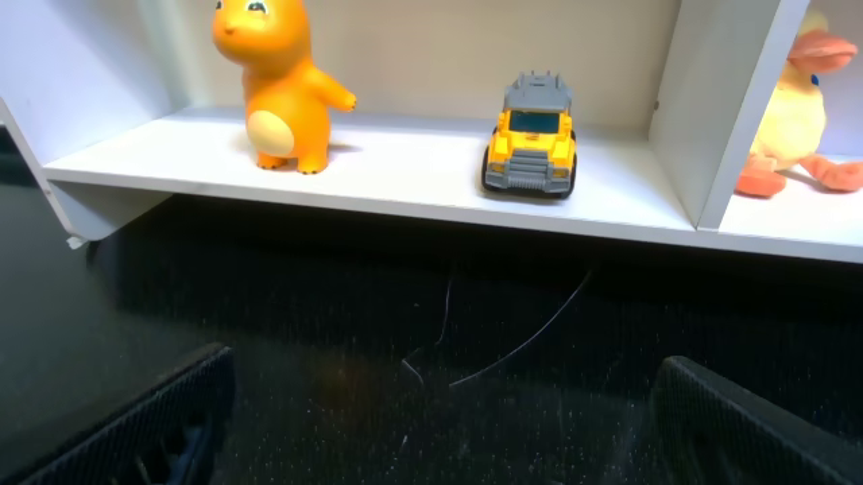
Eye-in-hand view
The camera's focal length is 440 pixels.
Trimming a strip off just one side edge, which side, right or left, would you crop to cut out the plush duck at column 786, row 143 but keep the yellow toy truck?
right
Suppose the yellow toy truck and the plush duck swapped spots. In the image, which side of the yellow toy truck would the plush duck then be on: right or left?
left
